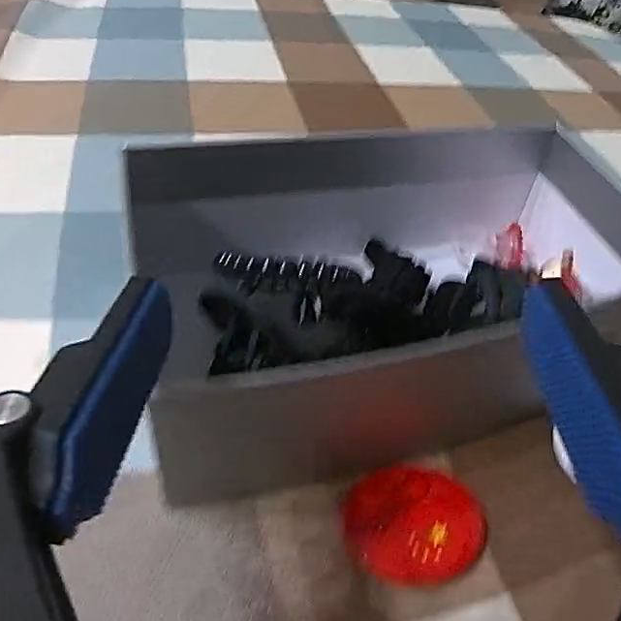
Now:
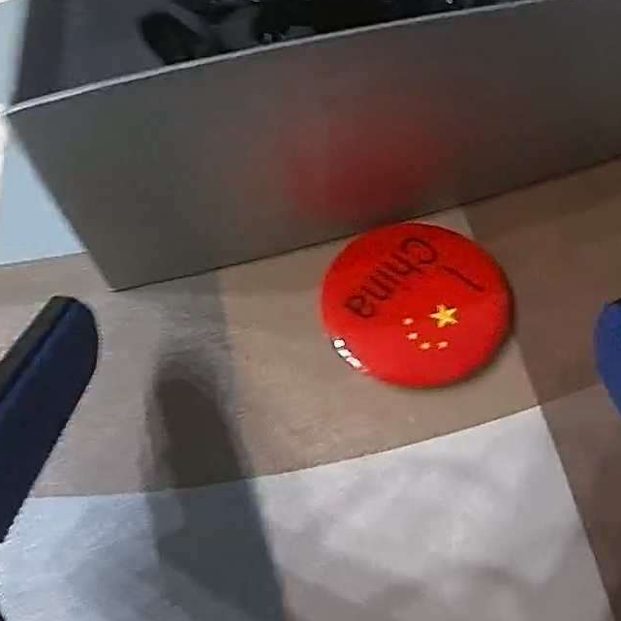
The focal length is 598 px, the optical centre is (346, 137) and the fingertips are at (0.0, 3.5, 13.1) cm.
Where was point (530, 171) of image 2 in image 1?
[497, 425]
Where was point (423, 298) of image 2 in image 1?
[420, 522]
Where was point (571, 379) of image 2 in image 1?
[531, 573]
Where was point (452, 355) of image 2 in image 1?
[443, 561]
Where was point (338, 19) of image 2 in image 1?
[365, 335]
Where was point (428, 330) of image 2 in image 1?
[425, 545]
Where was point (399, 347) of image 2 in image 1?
[403, 557]
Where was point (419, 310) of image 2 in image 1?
[417, 531]
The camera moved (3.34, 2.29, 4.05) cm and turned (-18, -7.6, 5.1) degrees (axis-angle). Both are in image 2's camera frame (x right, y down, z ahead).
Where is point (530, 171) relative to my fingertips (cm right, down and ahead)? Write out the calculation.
Same point in image 1: (497, 425)
Lens distortion: too large to triangulate
Depth ≈ 15.2 cm
Right of the camera = (x − centre x) × depth ÷ focal length = (530 − 346) × 15.2 ÷ 598 = 4.7 cm
Down from the camera = (y − centre y) × depth ÷ focal length = (171 − 137) × 15.2 ÷ 598 = 0.9 cm
Offset = (right, down, depth) − fingertips = (4.7, 0.9, 15.2) − (0.0, 3.5, 13.1) = (4.7, -2.6, 2.1) cm
Would the fingertips close on that exact spot? no
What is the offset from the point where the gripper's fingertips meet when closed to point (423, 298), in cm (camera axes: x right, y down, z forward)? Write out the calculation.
Same point in image 1: (420, 522)
Lens distortion: too large to triangulate
Depth ≈ 13.0 cm
Right of the camera = (x − centre x) × depth ÷ focal length = (423 − 346) × 13.0 ÷ 598 = 1.7 cm
Down from the camera = (y − centre y) × depth ÷ focal length = (298 − 137) × 13.0 ÷ 598 = 3.5 cm
Offset = (right, down, depth) − fingertips = (1.7, 3.5, 13.0) − (0.0, 3.5, 13.1) = (1.7, 0.0, -0.1) cm
Would the fingertips close on that exact spot? yes
